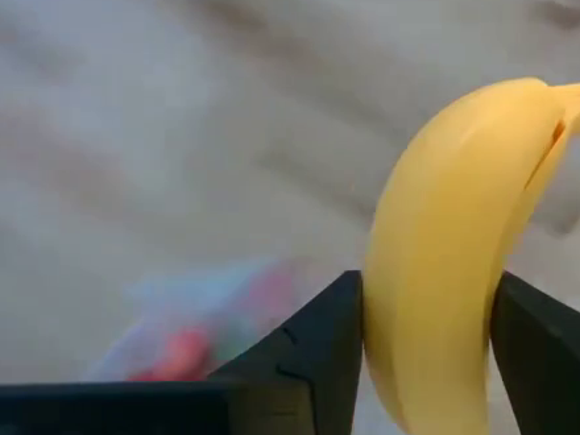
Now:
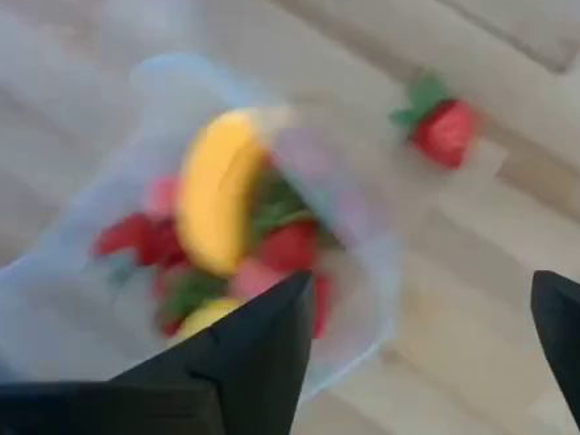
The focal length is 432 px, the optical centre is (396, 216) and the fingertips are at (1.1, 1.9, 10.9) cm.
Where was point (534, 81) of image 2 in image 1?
[538, 241]
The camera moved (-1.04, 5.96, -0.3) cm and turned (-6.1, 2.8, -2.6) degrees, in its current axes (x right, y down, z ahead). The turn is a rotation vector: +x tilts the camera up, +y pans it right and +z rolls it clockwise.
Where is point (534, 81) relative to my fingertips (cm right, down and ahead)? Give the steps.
Match in image 1: (538, 241)
Lens distortion: small
Without the rotation = (538, 241) rotated by (6.1, -2.8, 2.6) degrees = (515, 201)
Parallax in y = 201 - 81 = 120 px
Pixels from centre = 201 - 216 = -15 px
Depth = (focal length * move down - pixels from centre * move ahead) / parallax = (432 * 5.96 - (-15) * (-0.3)) / 120 = (2574.72 - 4.5) / 120 = 2570.22 / 120 = 21.4 cm
Right of the camera = (x - centre x) * depth / focal length = (534 - 396) * 21.4 / 432 = 6.8 cm
Down from the camera = (y - centre y) * depth / focal length = (81 - 216) * 21.4 / 432 = -6.7 cm
From the fingertips = (right, down, depth) - fingertips = (6.8, -6.7, 21.4) - (1.1, 1.9, 10.9) = (5.7, -8.6, 10.5) cm
Between the fingers? no
